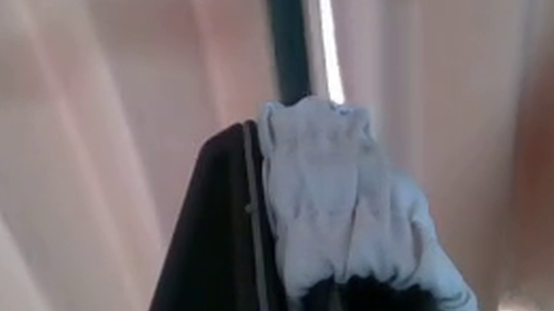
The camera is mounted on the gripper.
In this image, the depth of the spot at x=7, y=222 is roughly 27.7 inches.
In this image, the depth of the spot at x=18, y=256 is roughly 29.1 inches.
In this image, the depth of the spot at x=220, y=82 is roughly 25.2 inches.
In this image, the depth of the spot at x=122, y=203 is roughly 28.2 inches.
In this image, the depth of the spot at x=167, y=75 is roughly 24.7 inches.
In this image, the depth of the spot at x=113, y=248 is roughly 30.1 inches.
